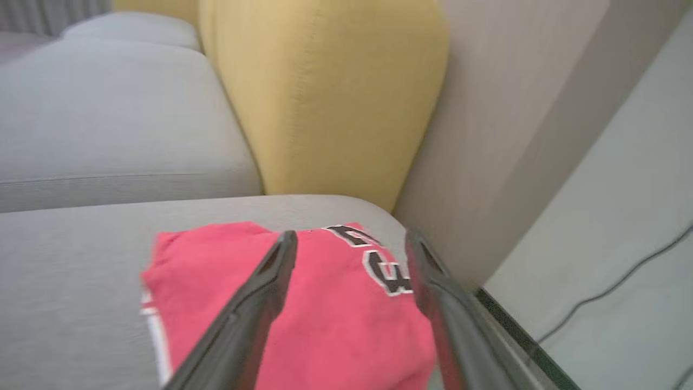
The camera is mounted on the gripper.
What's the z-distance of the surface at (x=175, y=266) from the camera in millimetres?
about 166 mm
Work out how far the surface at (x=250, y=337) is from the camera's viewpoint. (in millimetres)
about 67 mm
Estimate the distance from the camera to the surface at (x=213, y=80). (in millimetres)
about 881 mm
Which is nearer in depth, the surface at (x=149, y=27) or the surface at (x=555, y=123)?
the surface at (x=555, y=123)
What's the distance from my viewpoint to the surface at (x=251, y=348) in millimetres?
about 66 mm
